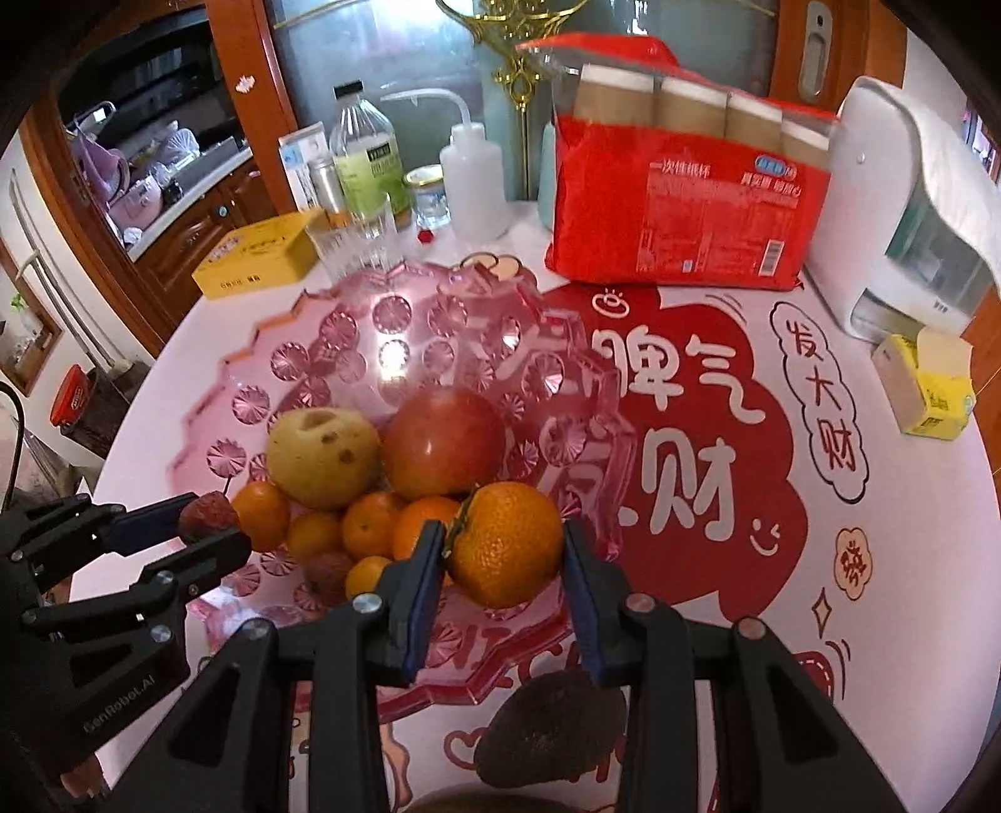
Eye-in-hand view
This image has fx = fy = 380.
If you had to point to where the small yellow box at (273, 252) is, would you point right or left of centre? Answer in JSON. Answer: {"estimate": "left"}
If a robot cleared objects in order of distance from the camera, farthest first, would the dark avocado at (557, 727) be cleared before the red apple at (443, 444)? Answer in JSON. Answer: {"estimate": "no"}
